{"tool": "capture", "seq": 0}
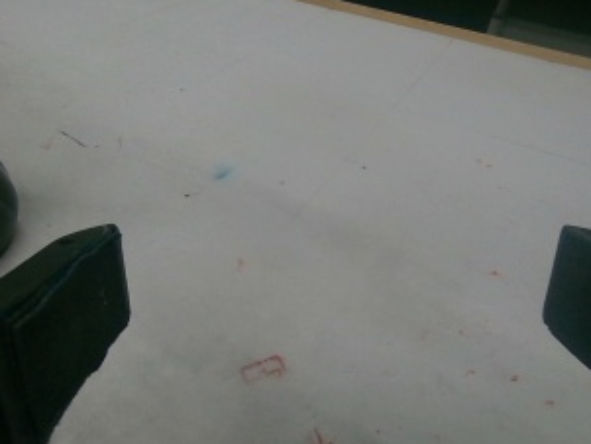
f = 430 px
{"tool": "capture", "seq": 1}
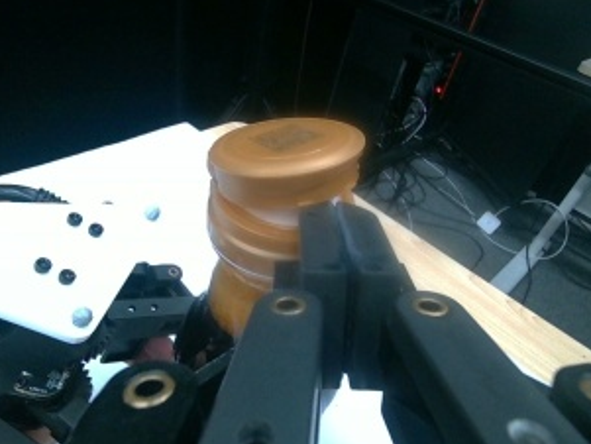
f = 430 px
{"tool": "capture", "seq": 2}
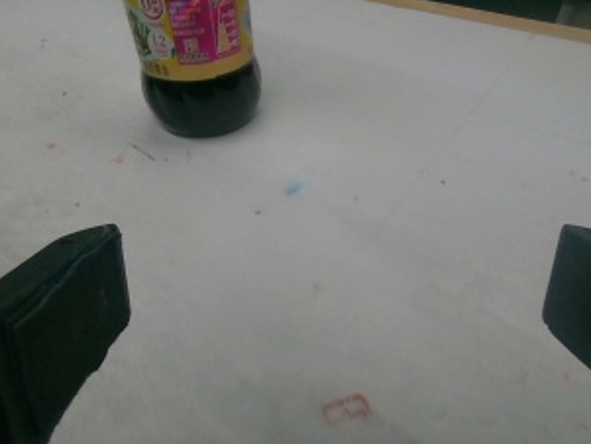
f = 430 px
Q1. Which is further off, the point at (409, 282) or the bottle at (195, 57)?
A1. The bottle at (195, 57)

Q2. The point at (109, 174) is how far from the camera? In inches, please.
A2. 8.4 in

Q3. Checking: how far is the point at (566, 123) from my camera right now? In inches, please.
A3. 9.7 in

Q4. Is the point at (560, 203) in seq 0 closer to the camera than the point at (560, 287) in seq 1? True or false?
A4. True

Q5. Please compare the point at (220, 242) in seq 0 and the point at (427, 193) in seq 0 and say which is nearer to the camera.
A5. The point at (220, 242) in seq 0

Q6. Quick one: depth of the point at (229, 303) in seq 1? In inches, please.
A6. 5.0 in

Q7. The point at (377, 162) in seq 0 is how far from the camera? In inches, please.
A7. 9.0 in

